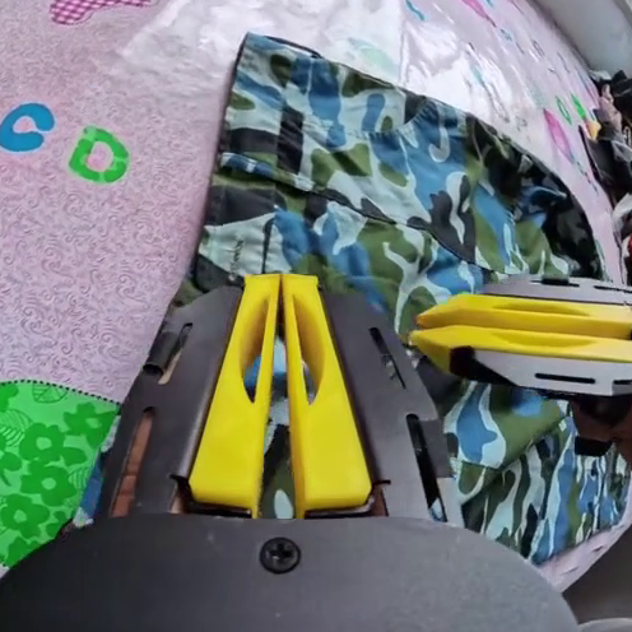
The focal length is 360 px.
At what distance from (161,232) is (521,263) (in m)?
0.381

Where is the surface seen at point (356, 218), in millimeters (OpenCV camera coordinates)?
(31, -72, 259)

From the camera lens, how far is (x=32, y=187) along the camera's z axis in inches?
6.20

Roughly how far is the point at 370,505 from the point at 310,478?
1.3cm

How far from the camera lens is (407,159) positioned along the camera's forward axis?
305mm

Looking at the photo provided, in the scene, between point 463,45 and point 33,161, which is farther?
point 463,45

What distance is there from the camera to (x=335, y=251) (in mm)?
242

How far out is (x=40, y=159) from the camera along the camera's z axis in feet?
0.526

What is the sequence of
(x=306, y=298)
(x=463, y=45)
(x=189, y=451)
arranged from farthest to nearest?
(x=463, y=45) → (x=306, y=298) → (x=189, y=451)

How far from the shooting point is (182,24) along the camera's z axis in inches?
8.69

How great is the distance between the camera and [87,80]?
178 mm

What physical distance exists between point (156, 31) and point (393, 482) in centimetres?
32.6

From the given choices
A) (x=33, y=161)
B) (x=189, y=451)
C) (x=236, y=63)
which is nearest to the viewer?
(x=189, y=451)

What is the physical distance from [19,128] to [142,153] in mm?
86

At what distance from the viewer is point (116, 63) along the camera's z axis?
0.190 m

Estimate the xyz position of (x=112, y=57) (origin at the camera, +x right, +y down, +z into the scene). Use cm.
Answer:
(-14.4, -18.7, 18.9)

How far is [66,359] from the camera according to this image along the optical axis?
0.529ft

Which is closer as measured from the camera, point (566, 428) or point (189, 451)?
point (189, 451)

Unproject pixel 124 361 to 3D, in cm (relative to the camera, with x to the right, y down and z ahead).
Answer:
(-10.4, 2.7, 17.8)

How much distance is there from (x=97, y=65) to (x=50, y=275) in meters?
0.159

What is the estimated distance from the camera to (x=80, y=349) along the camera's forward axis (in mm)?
166

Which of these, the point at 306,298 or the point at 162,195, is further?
the point at 162,195

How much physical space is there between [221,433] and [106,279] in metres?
0.150
